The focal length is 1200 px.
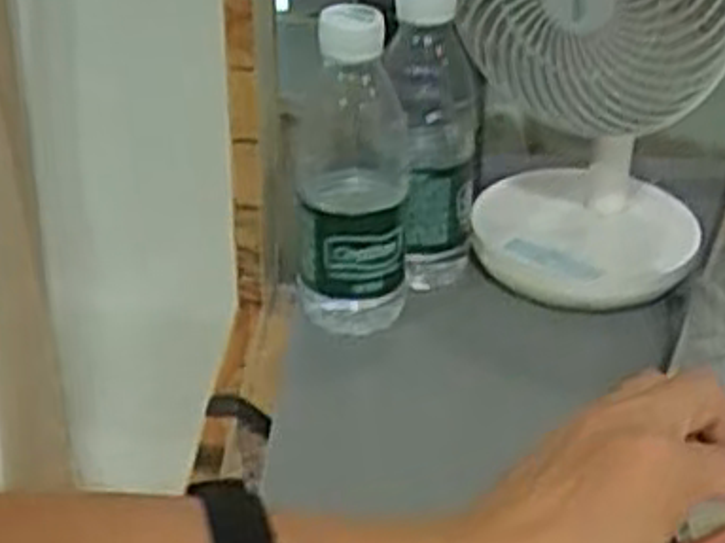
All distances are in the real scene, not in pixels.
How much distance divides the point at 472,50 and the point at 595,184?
0.131m

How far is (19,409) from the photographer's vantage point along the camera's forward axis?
763 mm

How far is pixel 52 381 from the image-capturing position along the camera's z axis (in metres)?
0.753

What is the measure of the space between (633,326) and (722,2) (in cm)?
19.8

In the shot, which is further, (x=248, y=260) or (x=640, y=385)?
(x=248, y=260)

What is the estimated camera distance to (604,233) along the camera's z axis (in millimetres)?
695

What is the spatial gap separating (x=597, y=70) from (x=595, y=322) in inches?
5.76

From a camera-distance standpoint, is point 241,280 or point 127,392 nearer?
point 241,280

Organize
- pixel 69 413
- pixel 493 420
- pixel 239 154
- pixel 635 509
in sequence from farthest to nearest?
pixel 69 413 > pixel 493 420 > pixel 239 154 > pixel 635 509

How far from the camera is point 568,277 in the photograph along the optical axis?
2.174 ft

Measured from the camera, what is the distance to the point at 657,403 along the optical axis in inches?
17.48

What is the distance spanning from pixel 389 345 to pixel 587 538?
25.9 centimetres

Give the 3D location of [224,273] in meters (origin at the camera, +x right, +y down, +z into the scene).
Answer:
(-0.079, 0.001, 0.692)

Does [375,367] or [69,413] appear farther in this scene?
[69,413]

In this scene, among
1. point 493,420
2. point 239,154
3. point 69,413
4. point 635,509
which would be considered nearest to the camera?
point 635,509

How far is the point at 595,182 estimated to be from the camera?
0.735 m

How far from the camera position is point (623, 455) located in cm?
42.0

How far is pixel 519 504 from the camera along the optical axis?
42.3 cm

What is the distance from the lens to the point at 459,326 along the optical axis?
66.5cm

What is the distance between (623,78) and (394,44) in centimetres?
12.3

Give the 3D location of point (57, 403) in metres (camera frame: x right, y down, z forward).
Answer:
(-0.190, 0.083, 0.759)

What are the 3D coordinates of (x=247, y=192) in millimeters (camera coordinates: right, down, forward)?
(-61, -42, 641)

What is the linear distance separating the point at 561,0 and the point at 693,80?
82 mm
